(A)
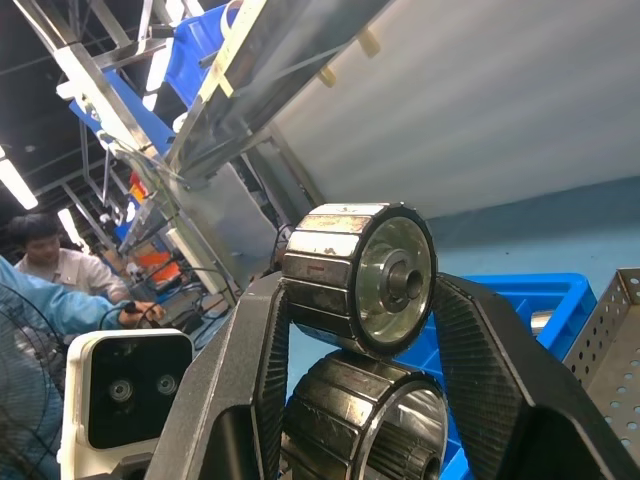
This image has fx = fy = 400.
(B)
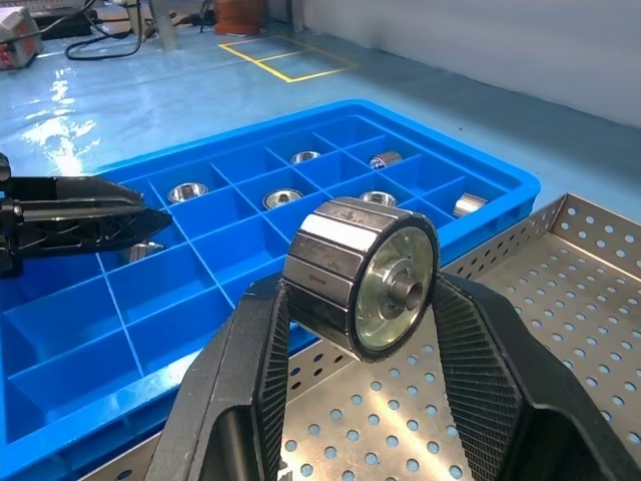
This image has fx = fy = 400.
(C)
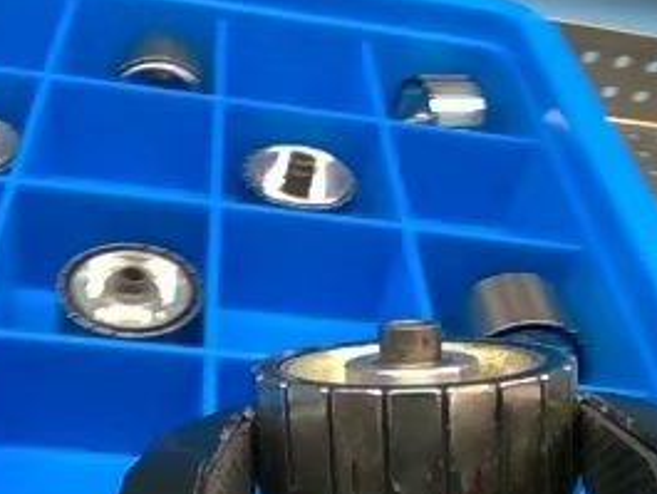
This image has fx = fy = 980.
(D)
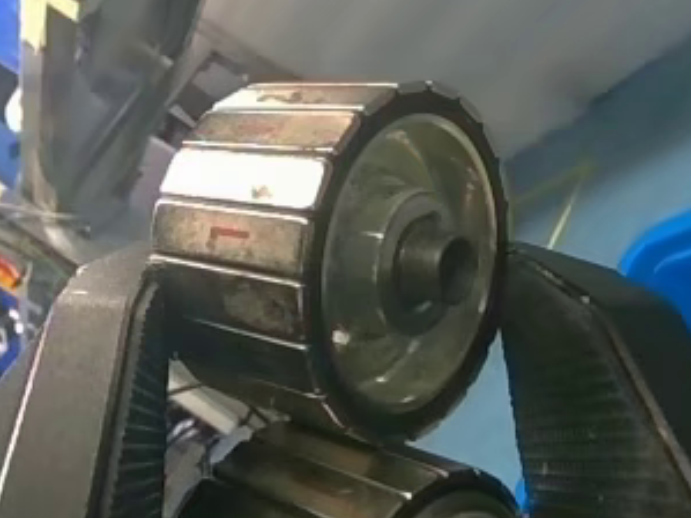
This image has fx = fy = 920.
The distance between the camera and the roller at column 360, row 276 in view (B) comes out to 8.5 cm.
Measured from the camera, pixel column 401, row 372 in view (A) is 8.7 cm away.
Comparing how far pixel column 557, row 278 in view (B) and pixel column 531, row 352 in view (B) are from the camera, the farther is pixel column 557, row 278 in view (B).
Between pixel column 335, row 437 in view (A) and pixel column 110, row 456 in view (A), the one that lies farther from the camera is pixel column 110, row 456 in view (A).
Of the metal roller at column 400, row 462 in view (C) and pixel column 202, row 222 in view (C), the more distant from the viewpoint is pixel column 202, row 222 in view (C).
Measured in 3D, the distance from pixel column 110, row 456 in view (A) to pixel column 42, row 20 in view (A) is 111.9 cm.
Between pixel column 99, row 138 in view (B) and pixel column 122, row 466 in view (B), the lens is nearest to pixel column 122, row 466 in view (B).
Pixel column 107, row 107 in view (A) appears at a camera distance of 93.7 cm.
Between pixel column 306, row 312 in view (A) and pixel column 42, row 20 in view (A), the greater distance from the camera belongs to pixel column 42, row 20 in view (A).
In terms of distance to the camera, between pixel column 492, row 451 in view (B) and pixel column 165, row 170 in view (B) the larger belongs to pixel column 165, row 170 in view (B).
